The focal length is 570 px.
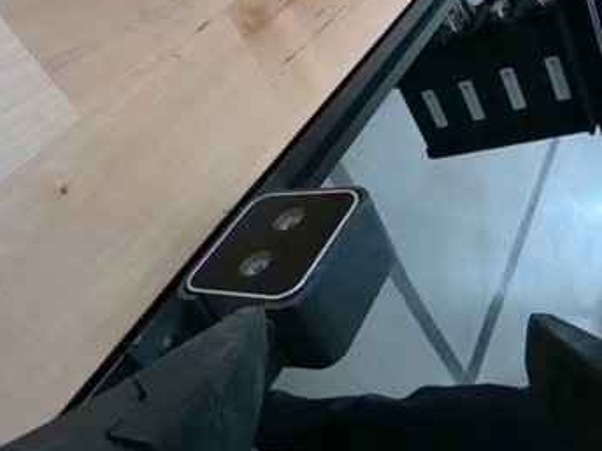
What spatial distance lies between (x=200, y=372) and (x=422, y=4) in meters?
0.276

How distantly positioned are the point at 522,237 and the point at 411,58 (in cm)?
236.2

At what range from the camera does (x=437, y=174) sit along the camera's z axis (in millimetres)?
1963

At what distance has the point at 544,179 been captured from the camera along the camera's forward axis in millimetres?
2712

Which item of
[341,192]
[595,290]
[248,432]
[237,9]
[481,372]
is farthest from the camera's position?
[595,290]

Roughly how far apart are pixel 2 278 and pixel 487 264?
2204 mm

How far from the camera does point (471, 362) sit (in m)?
2.037

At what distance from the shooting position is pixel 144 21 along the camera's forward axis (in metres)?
0.178

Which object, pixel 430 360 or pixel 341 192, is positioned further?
pixel 430 360

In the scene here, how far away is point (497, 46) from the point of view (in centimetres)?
51.5

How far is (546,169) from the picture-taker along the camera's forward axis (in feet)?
9.000

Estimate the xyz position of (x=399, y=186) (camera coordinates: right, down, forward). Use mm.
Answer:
(313, -121, 1781)

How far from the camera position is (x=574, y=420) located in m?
0.084

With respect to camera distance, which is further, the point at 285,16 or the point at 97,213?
the point at 285,16

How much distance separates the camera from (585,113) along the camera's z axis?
0.509 m

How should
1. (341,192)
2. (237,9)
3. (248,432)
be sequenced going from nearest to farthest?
1. (248,432)
2. (341,192)
3. (237,9)

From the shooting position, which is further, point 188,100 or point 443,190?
point 443,190

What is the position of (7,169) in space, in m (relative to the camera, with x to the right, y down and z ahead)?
(-0.071, -0.014, 0.146)

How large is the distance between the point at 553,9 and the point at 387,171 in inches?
49.73

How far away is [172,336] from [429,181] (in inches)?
71.37

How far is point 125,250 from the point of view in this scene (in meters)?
0.166

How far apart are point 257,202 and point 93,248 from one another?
0.051m

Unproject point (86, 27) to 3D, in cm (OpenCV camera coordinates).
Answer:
(-5.9, -5.5, 16.4)
